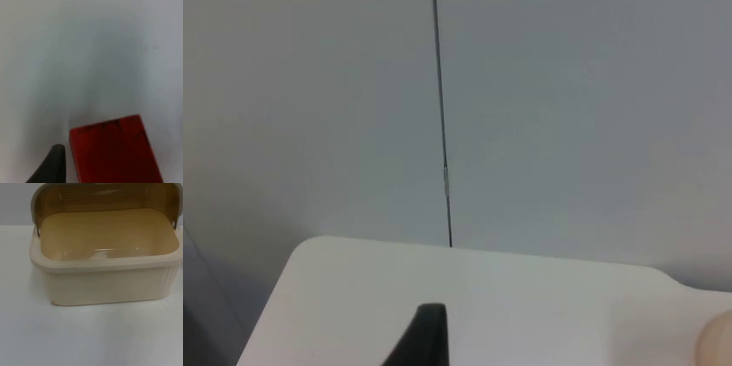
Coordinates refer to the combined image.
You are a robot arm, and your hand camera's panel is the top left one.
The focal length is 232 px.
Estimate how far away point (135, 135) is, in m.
0.15
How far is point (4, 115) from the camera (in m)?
0.20
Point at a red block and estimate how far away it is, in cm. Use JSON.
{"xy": [114, 150], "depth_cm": 14.6}
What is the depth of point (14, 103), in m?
0.20
